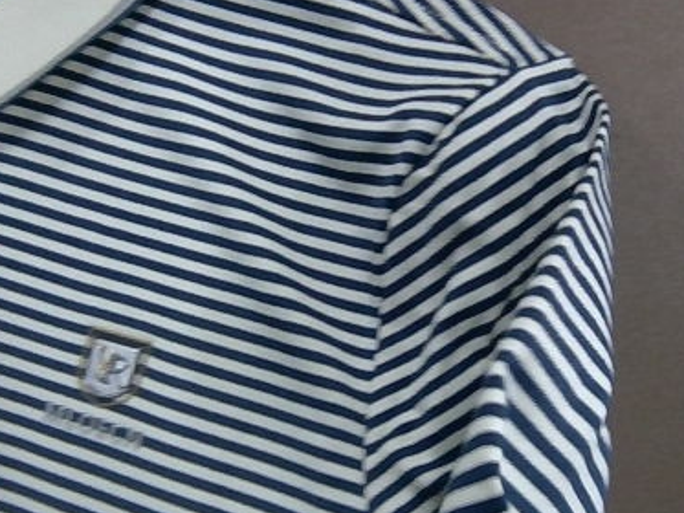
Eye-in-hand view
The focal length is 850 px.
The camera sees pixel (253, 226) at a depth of 10 inches.
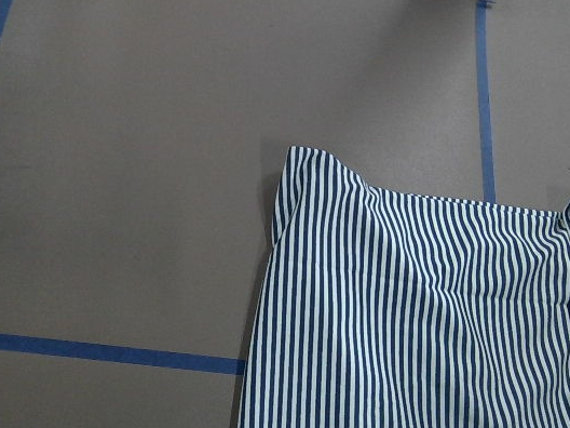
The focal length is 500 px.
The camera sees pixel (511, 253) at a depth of 15 inches.
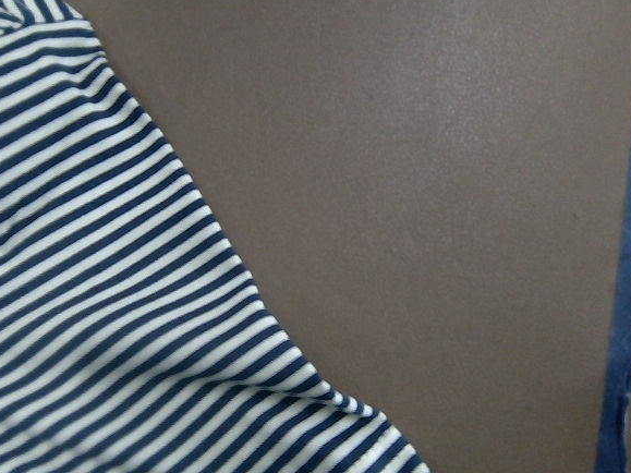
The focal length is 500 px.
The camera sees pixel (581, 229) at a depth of 6 inches.
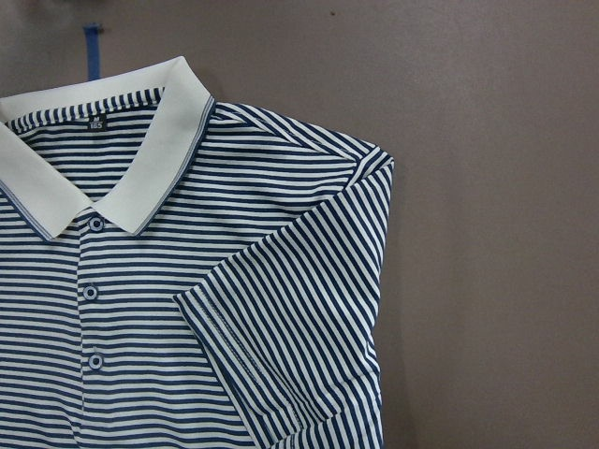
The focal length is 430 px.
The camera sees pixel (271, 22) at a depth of 12 inches.
